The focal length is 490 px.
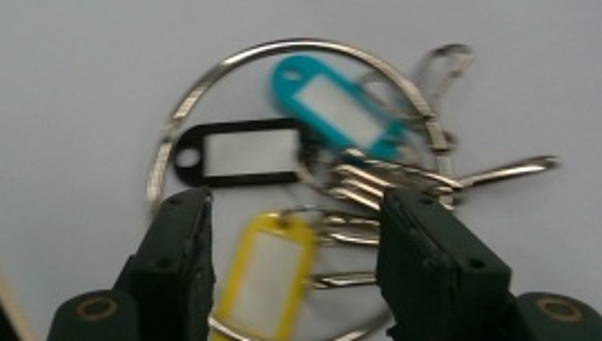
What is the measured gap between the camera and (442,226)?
8.6 centimetres

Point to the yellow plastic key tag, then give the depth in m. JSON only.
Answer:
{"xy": [264, 288], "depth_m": 0.141}

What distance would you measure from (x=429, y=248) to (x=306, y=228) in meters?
0.069

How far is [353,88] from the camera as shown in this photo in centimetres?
16.3

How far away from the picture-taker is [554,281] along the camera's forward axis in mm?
149

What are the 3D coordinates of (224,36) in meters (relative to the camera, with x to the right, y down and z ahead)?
(-0.027, -0.047, 0.172)

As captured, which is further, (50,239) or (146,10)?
(146,10)

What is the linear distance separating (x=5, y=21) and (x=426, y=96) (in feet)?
0.507

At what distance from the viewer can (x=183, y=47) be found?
0.171 meters

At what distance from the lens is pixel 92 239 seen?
0.149m

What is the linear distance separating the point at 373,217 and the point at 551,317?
8.1cm

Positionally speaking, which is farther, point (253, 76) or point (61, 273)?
point (253, 76)

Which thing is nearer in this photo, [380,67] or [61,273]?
[61,273]

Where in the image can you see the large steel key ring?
(168,137)

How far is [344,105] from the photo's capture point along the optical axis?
0.521 ft

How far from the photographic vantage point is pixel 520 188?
0.157 m

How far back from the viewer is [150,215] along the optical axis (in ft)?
0.498

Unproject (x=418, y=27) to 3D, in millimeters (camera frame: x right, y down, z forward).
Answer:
(40, -49, 174)

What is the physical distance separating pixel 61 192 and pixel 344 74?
0.336ft
